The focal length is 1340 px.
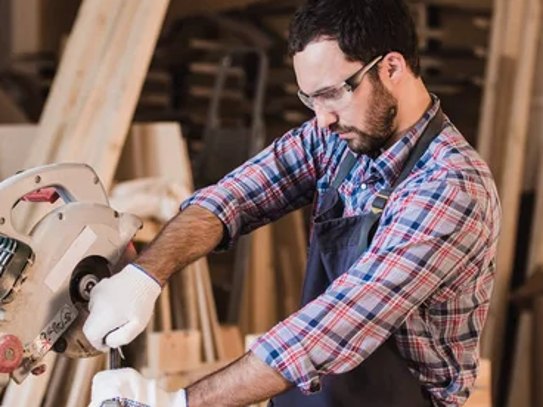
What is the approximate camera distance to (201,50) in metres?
6.08

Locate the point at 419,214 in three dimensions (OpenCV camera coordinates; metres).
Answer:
(0.24, 0.02, 2.15)

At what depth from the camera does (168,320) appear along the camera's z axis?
168 inches

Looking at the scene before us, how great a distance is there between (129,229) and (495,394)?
3.37 meters

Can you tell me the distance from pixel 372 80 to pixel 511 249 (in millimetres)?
3157

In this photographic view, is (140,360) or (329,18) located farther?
(140,360)

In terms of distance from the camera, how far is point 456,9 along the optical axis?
592 cm

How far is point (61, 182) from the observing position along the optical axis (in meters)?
2.21

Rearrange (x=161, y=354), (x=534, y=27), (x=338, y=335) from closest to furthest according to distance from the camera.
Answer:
1. (x=338, y=335)
2. (x=161, y=354)
3. (x=534, y=27)

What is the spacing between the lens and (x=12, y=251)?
202cm

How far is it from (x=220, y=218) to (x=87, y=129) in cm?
209

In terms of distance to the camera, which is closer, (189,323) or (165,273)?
(165,273)

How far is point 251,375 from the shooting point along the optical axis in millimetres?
2095

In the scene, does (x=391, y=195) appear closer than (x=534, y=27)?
Yes

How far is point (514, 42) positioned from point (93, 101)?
181 cm

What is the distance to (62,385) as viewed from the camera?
4.21 metres

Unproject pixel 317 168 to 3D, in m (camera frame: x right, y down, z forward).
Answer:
(0.09, -0.07, 2.56)

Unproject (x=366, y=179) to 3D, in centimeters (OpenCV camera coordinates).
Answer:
(17, -4, 236)

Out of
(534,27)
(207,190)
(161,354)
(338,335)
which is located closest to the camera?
(338,335)

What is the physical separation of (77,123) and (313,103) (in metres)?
2.32

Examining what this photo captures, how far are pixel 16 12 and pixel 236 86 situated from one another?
2285mm

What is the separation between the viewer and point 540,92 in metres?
5.51

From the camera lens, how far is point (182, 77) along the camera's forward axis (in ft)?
20.7
